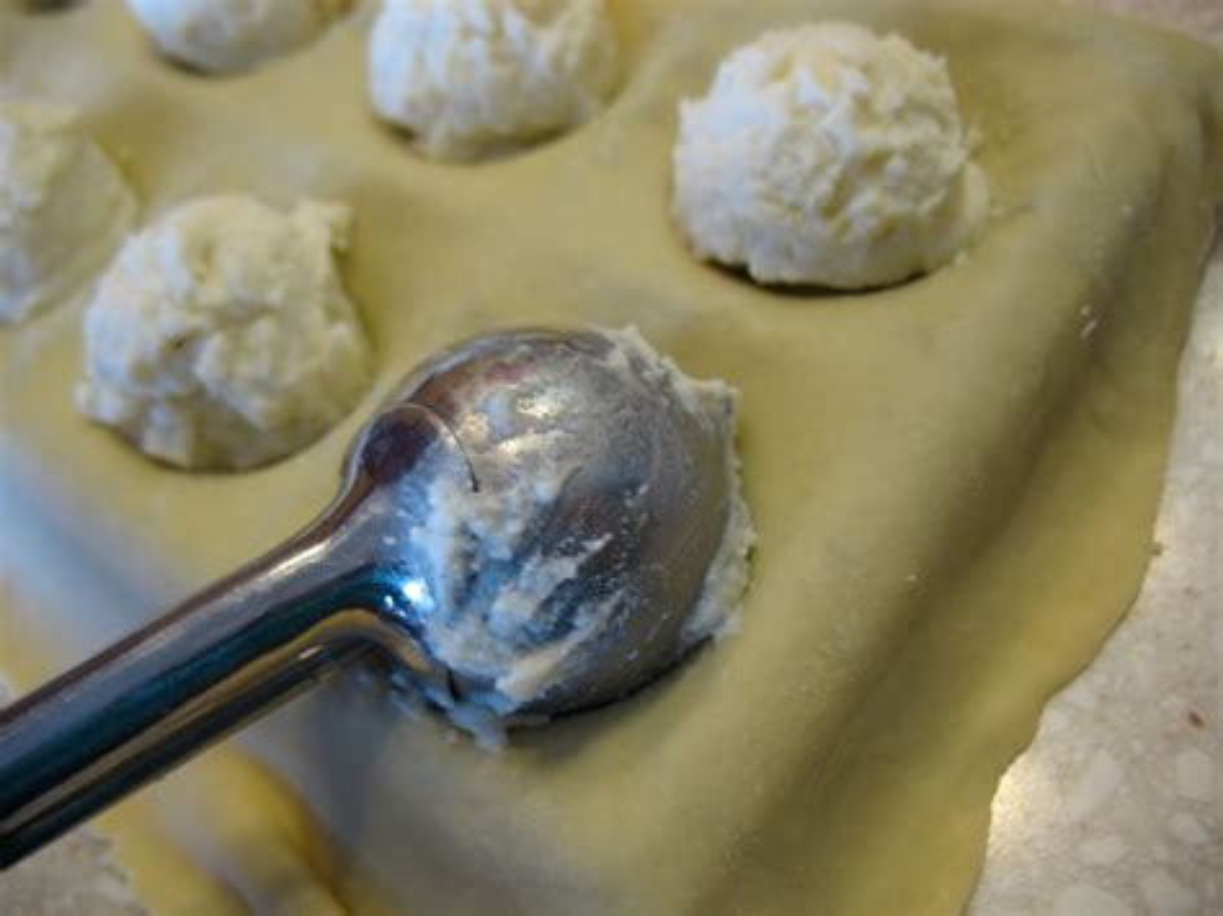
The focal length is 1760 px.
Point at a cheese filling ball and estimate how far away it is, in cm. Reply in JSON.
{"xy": [826, 161], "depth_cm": 23.1}
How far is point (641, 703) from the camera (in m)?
0.213
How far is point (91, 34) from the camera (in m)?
0.311
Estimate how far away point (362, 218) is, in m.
0.266
